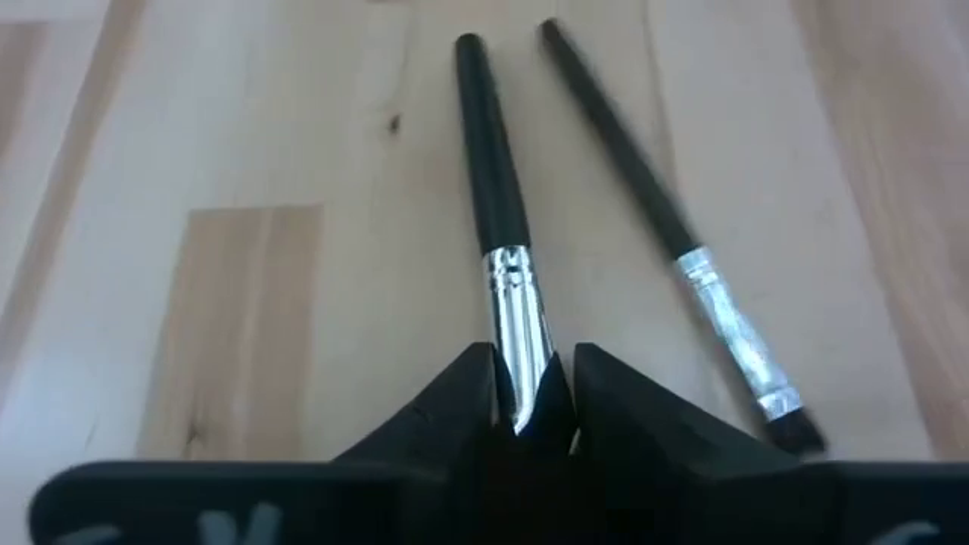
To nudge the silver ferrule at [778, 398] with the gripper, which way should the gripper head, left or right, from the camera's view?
Right
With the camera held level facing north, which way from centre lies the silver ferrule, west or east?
East
